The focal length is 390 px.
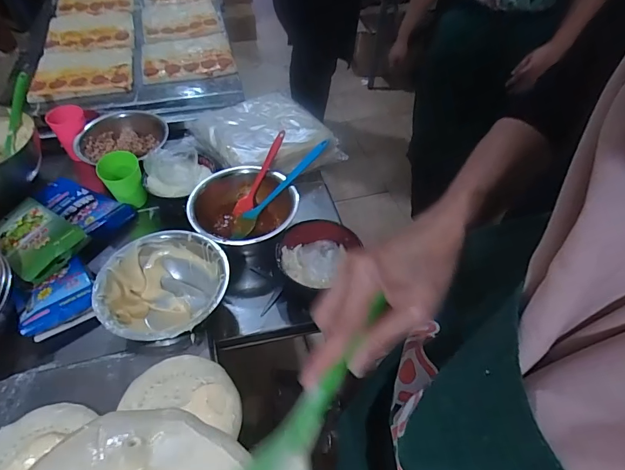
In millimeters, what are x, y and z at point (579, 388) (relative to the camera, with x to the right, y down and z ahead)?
(105, 61, 162)

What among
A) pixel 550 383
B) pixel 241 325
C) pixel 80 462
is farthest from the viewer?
pixel 241 325

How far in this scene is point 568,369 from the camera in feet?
0.555

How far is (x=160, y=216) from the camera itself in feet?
2.880

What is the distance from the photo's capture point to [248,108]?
930 millimetres

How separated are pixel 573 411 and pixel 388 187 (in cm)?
188.9

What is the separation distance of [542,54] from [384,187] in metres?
0.993

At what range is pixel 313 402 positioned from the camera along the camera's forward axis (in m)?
0.248

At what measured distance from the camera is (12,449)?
16.83 inches

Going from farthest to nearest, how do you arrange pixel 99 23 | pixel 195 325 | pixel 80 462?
pixel 99 23
pixel 195 325
pixel 80 462

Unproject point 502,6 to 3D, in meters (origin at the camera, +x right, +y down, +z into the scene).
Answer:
(0.505, -0.611, 1.078)

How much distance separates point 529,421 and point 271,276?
1.842 feet

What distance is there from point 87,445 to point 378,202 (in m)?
1.792

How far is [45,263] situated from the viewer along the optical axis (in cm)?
60.2

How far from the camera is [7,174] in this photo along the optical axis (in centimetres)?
71.8

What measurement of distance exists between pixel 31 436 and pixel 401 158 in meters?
2.009

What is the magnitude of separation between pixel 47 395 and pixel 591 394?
0.564 metres

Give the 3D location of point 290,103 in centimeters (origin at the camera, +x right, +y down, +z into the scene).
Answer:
(-5.5, -31.7, 94.3)

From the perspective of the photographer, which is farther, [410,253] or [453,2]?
[453,2]

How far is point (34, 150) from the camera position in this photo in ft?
2.560

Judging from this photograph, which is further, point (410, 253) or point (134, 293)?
point (134, 293)

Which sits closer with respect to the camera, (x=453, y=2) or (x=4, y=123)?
(x=4, y=123)

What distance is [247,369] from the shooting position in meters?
0.995
